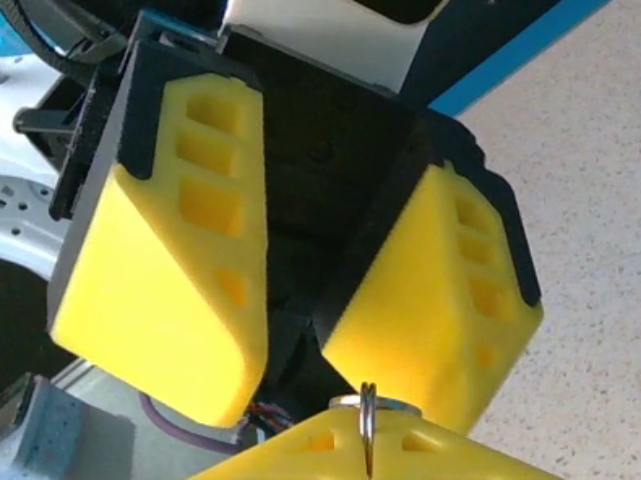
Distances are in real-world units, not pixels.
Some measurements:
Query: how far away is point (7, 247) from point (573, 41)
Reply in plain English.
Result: 22.6 inches
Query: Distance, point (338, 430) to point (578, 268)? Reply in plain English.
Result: It comes to 17.7 inches.
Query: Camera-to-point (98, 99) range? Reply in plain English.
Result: 5.8 inches.
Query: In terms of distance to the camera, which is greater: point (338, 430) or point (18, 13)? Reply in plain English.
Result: Point (18, 13) is deeper.
